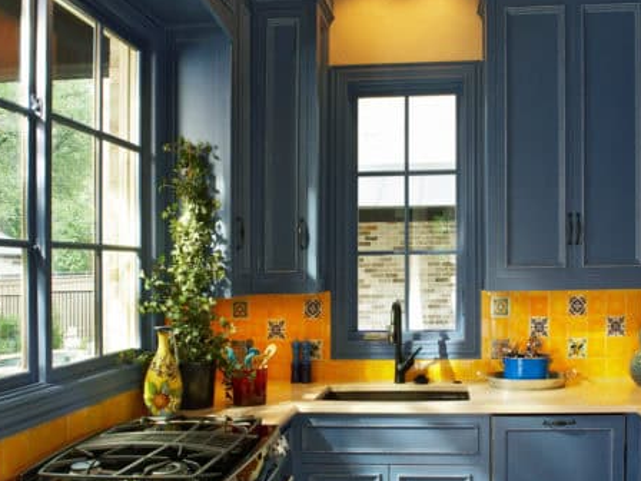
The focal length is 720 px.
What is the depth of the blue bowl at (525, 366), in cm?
320.5
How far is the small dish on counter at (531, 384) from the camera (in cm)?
317.0
